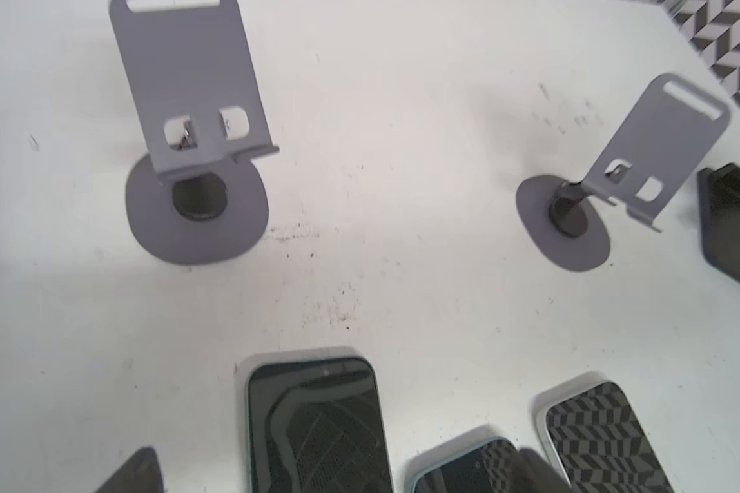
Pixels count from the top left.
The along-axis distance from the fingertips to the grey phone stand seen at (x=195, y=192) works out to 186 millimetres.
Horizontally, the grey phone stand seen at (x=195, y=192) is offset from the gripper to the left.
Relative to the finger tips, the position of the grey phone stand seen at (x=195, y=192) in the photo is higher.
